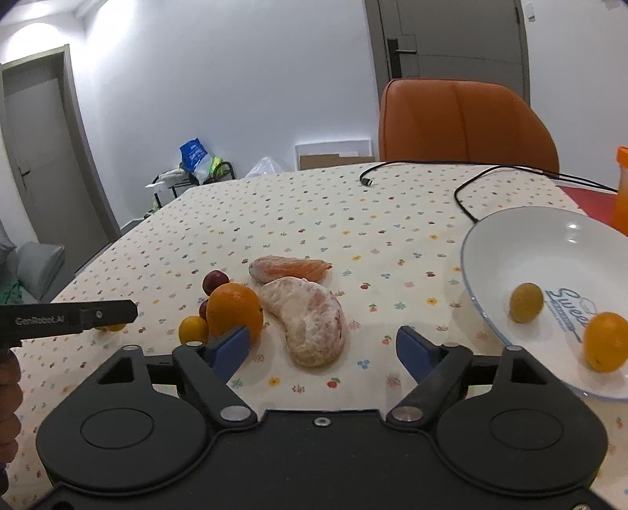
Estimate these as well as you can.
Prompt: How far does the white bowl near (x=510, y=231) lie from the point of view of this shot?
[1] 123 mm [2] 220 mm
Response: [2]

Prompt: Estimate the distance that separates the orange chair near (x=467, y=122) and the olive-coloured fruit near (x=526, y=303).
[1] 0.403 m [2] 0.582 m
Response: [2]

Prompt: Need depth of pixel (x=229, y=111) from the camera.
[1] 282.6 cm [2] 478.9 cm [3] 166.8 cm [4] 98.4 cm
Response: [3]

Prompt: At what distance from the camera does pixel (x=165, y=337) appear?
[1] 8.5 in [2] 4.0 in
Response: [1]

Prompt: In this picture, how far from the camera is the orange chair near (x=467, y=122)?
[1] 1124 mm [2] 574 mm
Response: [2]

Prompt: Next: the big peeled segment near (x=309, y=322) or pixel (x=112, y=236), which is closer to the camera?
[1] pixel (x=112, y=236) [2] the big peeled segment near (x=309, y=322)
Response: [2]

